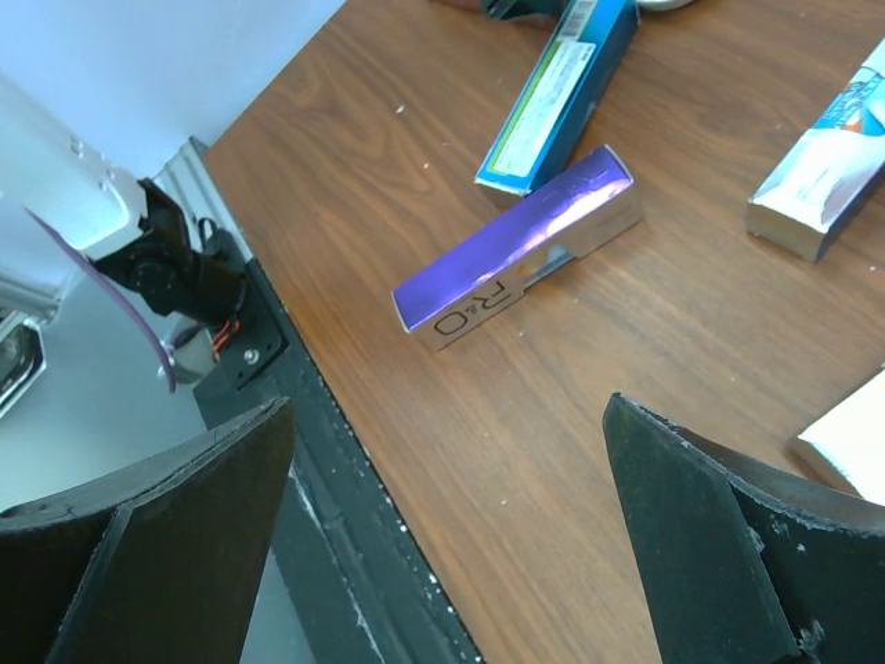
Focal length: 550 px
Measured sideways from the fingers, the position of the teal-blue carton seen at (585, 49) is 0.103 meters to the right.
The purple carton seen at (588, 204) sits 0.257 meters from the gripper's fingertips.
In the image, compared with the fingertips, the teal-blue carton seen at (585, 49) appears higher.
